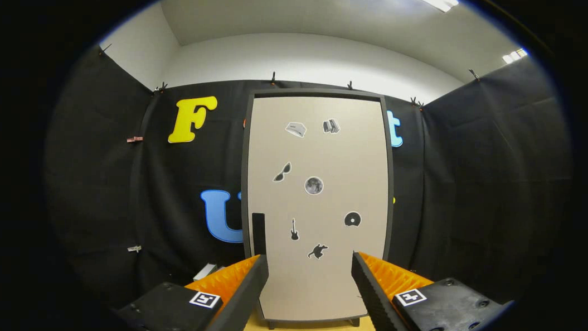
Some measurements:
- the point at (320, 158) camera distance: 436 mm
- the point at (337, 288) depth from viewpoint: 378 mm
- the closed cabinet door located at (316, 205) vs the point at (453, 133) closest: the closed cabinet door located at (316, 205)
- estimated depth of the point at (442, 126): 908 mm
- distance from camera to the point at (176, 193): 857 mm
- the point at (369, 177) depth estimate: 419 mm
